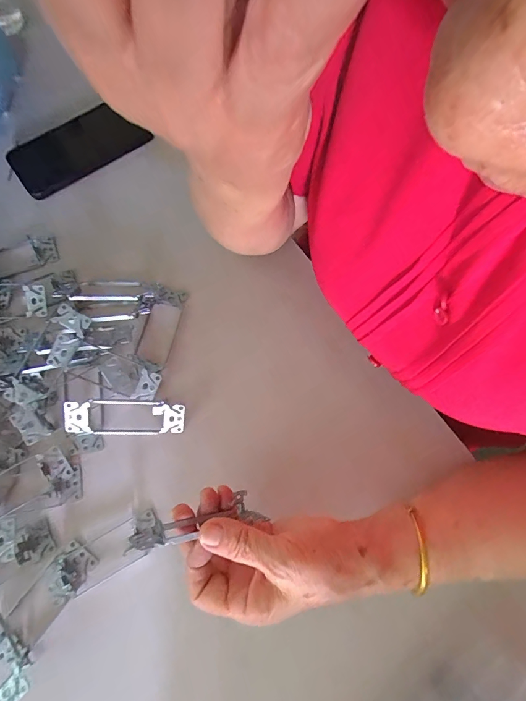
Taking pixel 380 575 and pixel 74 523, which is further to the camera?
pixel 74 523

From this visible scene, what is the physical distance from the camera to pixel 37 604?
33.4 centimetres

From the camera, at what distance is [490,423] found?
0.265m

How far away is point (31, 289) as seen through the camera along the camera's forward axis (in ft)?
1.296

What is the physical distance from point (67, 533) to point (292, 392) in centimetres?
25.4

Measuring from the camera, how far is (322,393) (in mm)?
384

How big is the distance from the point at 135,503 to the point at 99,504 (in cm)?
3.7

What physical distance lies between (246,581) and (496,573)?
0.649ft

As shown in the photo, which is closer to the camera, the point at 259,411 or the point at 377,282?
the point at 377,282

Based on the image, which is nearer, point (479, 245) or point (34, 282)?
point (479, 245)

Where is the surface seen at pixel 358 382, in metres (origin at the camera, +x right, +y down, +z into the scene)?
(0.099, 0.033, 0.381)

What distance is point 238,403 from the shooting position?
38.8cm

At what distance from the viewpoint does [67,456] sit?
368 millimetres

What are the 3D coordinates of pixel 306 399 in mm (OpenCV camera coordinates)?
(45, 52, 385)

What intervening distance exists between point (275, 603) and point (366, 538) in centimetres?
8.5

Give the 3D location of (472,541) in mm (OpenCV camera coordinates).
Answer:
(169, 154, 294)

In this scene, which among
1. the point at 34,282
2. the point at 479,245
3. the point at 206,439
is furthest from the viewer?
the point at 34,282

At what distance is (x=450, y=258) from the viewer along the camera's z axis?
23.7 centimetres

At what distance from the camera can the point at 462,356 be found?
0.808 feet

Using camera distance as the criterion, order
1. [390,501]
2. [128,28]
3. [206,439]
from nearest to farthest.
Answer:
[128,28] → [390,501] → [206,439]

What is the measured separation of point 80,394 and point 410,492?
1.098 ft

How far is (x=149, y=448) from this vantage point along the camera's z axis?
36.9cm

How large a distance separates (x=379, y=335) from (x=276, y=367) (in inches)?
5.21
